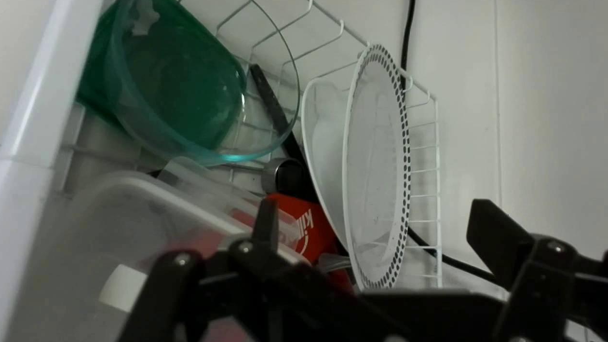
Can you tell how far the pale dish at 325,127 is from the camera in centimetres? Just the number.
Answer:
38.8
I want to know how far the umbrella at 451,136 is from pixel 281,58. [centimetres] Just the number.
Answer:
Not found
